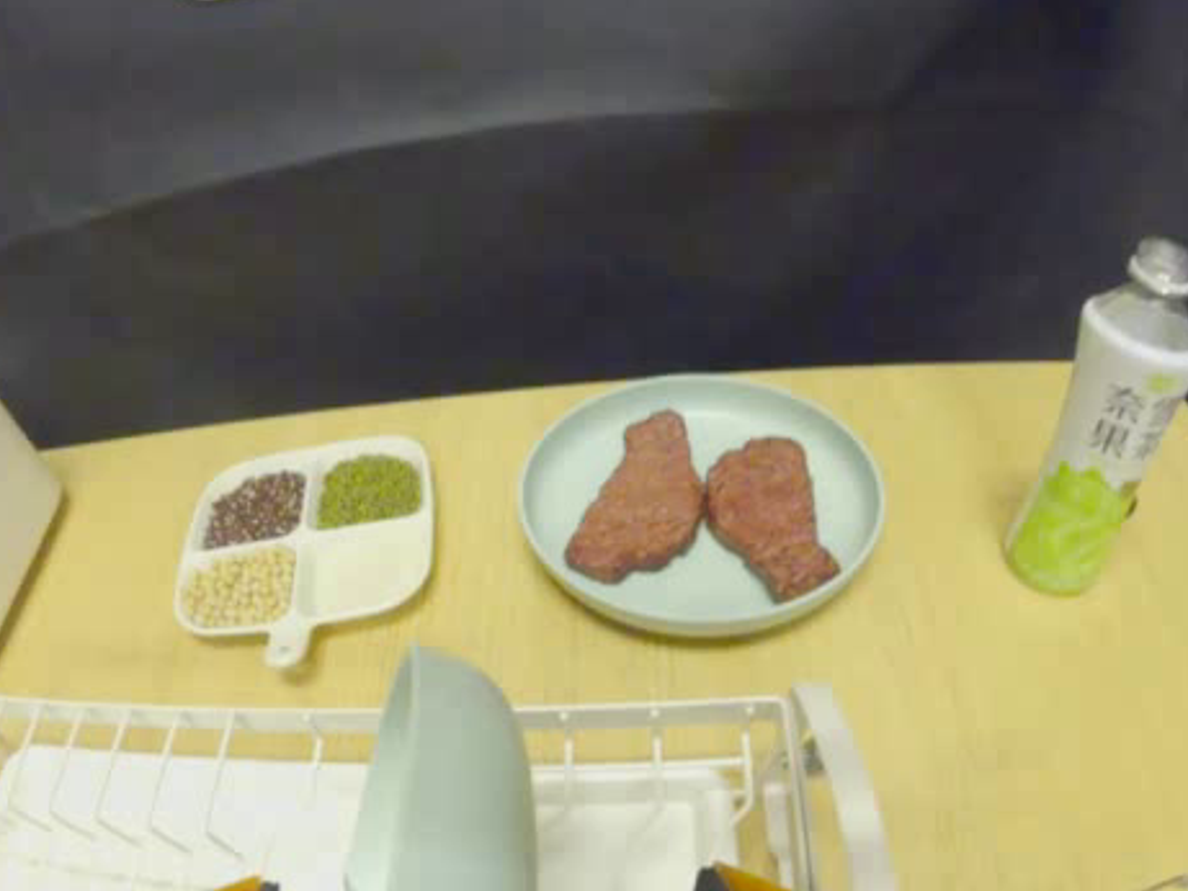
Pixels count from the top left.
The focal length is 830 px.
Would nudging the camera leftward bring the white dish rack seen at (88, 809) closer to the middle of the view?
yes

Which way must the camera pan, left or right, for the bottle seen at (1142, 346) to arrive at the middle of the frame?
right

